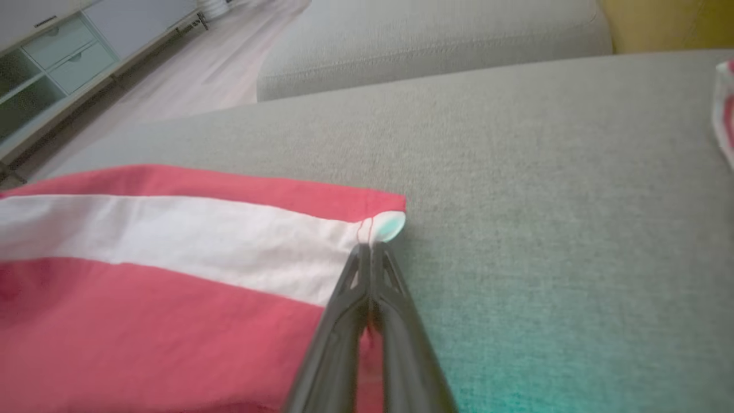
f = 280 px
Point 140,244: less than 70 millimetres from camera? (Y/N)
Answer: N.
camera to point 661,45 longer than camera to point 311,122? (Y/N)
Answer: Y.
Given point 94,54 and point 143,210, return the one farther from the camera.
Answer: Point 94,54.
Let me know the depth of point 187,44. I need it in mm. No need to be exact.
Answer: 2316 millimetres.
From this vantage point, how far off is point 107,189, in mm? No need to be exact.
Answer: 139 millimetres.
